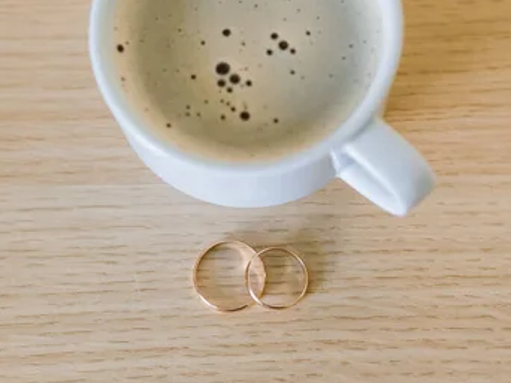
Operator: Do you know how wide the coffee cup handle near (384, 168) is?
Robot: 2.5 centimeters.
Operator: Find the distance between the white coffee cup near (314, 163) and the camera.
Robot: 39.7 centimeters.
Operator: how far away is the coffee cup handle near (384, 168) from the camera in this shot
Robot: 39.1 centimeters.
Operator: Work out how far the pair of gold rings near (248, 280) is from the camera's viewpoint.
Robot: 43.8 centimeters.
